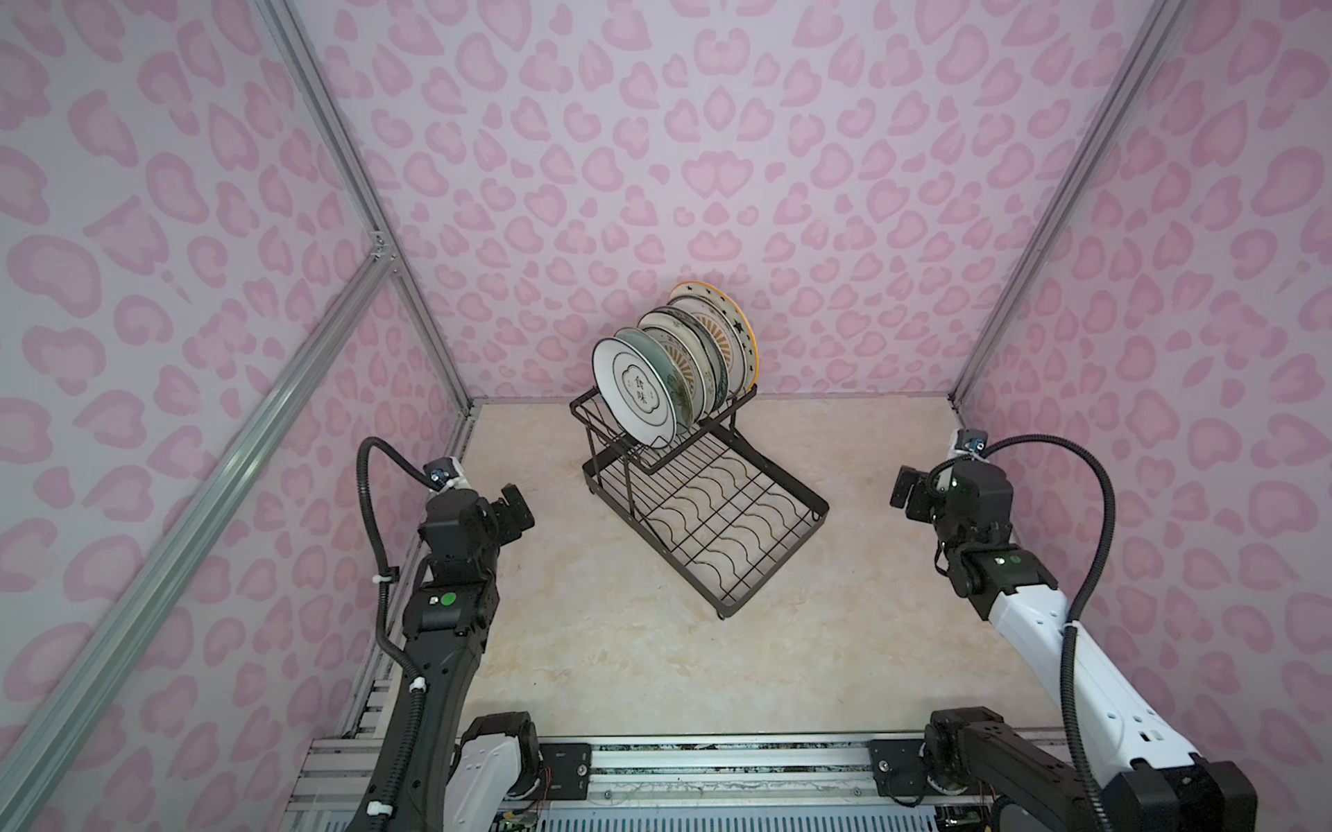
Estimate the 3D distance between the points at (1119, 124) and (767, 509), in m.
0.825
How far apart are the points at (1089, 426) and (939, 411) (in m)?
0.344
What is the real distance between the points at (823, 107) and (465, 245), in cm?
66.3
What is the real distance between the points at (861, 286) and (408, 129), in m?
0.846
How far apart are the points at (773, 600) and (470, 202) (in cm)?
88.3
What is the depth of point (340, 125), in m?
0.799
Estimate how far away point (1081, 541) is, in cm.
90.4
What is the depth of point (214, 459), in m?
0.628
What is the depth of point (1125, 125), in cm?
78.8
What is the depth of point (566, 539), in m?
0.993
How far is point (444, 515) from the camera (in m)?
0.562
